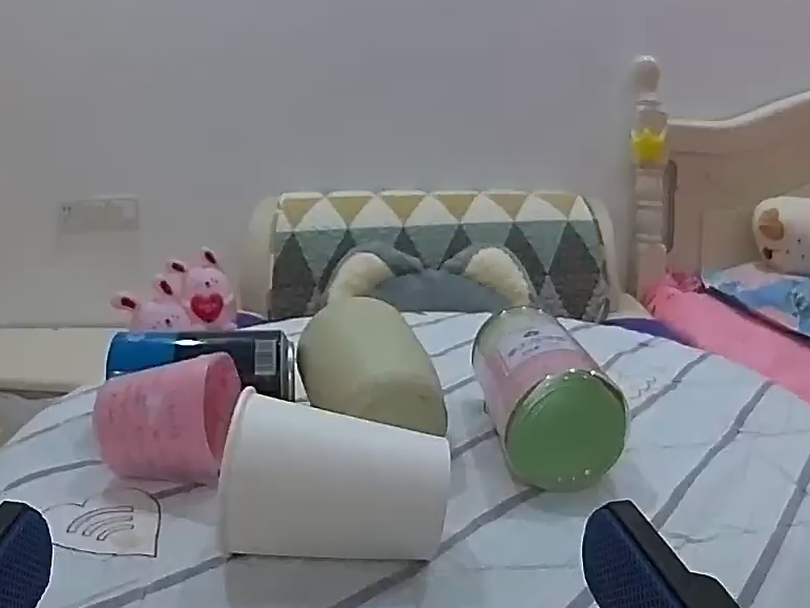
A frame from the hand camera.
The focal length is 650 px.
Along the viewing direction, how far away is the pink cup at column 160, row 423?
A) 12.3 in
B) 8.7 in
A) 12.3 in
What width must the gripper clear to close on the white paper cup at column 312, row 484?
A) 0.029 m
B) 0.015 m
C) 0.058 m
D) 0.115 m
C) 0.058 m
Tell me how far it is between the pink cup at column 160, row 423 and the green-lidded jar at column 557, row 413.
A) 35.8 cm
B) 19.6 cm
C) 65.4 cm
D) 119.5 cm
B) 19.6 cm
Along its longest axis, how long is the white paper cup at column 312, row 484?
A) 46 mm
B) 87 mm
B) 87 mm
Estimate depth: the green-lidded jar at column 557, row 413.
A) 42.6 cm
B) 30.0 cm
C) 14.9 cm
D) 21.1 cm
B) 30.0 cm
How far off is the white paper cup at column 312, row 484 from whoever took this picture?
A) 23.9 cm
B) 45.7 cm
A) 23.9 cm
